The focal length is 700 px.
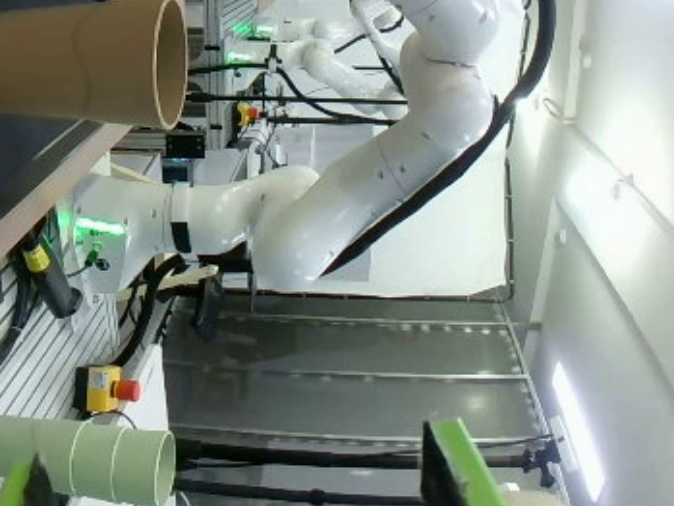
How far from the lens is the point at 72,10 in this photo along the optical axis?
0.387 m

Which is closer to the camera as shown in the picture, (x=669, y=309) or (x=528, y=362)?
(x=669, y=309)

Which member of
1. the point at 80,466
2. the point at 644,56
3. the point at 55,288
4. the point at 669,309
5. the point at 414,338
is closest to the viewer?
the point at 80,466

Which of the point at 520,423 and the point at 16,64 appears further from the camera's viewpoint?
the point at 520,423

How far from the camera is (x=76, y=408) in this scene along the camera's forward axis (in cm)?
109.8

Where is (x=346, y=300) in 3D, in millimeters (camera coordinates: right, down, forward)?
(65, 299, 4409)

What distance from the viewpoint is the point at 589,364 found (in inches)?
142.54

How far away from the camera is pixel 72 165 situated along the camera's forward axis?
0.667 meters

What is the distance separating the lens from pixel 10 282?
32.37 inches

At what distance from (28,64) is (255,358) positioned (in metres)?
3.671

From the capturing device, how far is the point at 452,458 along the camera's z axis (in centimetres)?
12.3

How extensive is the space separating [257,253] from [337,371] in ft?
9.944

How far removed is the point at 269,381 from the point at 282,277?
2923 mm

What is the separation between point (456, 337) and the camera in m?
4.256

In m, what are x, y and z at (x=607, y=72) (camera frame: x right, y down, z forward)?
(1.558, -0.985, 3.702)

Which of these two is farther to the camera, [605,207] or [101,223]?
[605,207]

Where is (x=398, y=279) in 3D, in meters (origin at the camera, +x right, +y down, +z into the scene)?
(0.391, 0.166, 4.393)

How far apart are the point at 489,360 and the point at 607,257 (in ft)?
3.308

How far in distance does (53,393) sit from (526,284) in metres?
3.764

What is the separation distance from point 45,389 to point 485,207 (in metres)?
3.718

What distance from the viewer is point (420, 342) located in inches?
165.35

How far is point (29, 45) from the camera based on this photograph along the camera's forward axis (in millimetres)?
379

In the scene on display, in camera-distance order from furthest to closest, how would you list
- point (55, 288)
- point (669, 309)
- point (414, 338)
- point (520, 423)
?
point (414, 338), point (520, 423), point (669, 309), point (55, 288)
